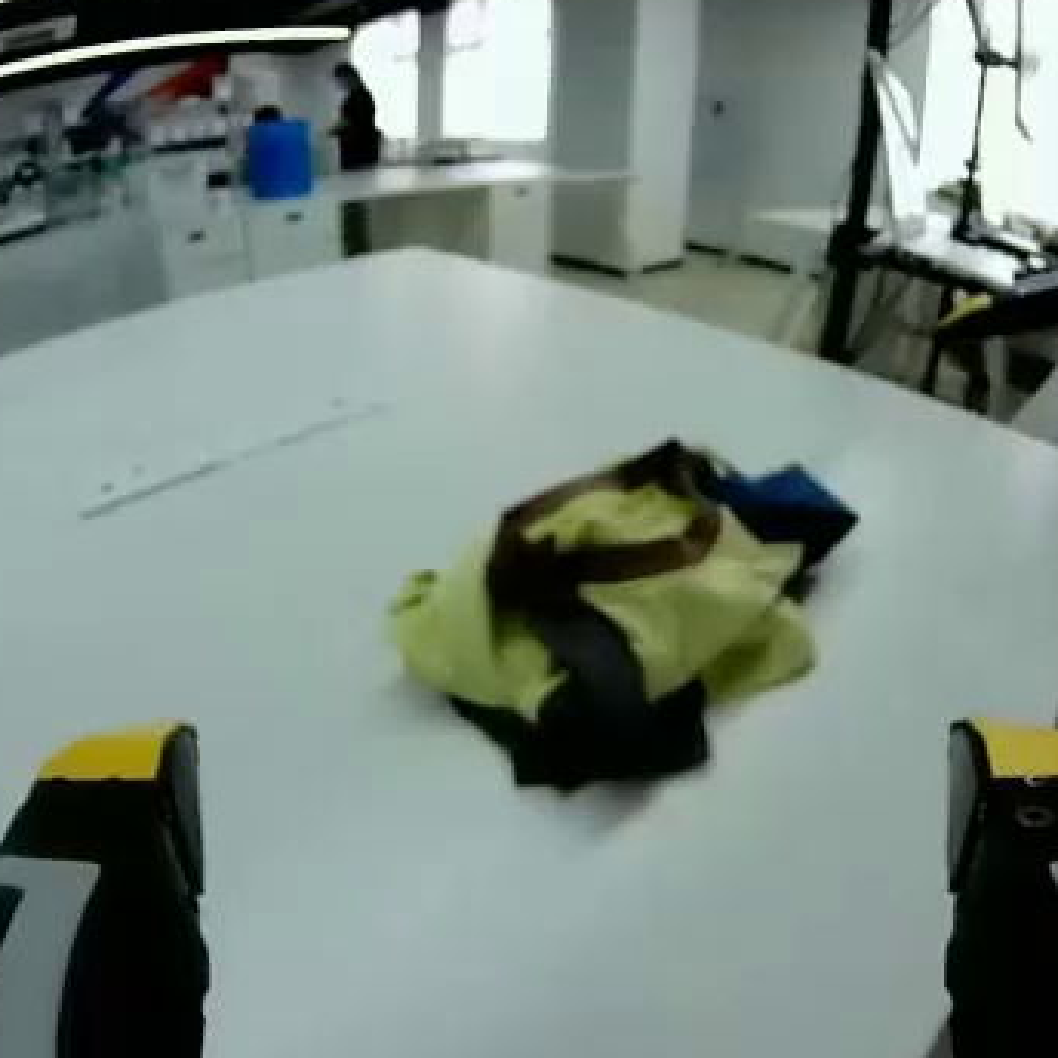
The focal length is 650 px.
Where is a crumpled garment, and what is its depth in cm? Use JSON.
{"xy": [622, 607], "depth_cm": 28.7}
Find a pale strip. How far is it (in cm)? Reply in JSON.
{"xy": [222, 459], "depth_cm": 47.3}
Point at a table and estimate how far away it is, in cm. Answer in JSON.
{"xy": [23, 625], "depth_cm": 29.2}
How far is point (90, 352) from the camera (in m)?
0.700
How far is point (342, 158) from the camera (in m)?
3.985
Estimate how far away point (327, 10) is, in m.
5.147
